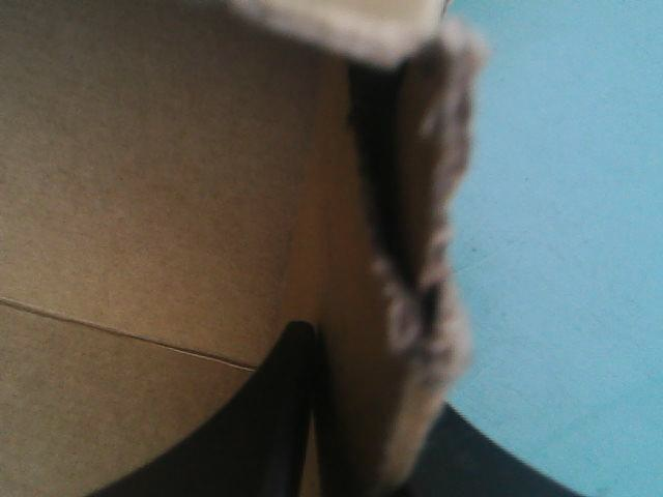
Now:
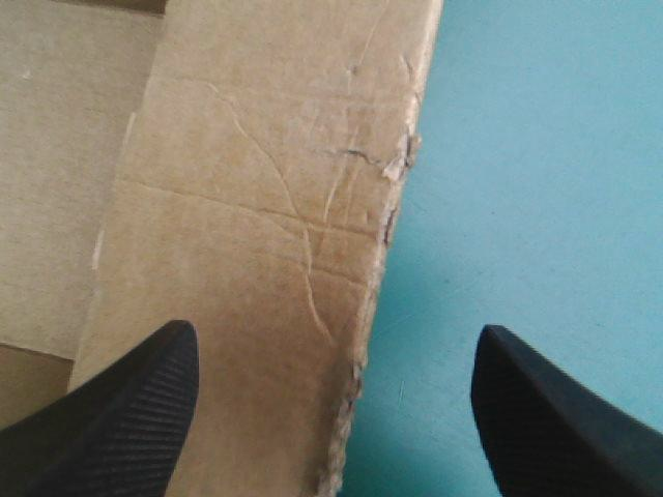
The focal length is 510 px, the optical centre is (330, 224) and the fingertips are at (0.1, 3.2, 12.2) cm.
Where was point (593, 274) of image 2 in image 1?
[627, 247]
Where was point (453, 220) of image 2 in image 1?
[484, 185]
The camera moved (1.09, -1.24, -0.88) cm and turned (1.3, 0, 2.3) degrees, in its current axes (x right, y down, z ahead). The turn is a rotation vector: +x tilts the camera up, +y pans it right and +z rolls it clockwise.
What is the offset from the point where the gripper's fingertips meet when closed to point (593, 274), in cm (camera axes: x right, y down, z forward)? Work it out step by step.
Match in image 1: (627, 247)
Lens distortion: small
With the camera's turn undone = (627, 247) rotated by (-1.3, 0, -2.3) degrees = (628, 247)
Disparity in x = 628 - 593 = 35 px
Pixels from centre = 628 - 330 = 298 px
Depth = (focal length × move right - pixels from centre × move ahead) / disparity = (510 × 1.09 - 298 × (-0.88)) / 35 = (555.9 - (-262.24)) / 35 = 818.14 / 35 = 23.4 cm
Right of the camera ≈ 11.9 cm
Down from the camera ≈ 2.3 cm
From the fingertips = (right, down, depth) - fingertips = (11.9, 2.3, 23.4) - (0.1, 3.2, 12.2) = (11.8, -0.9, 11.2) cm
Between the fingers? no
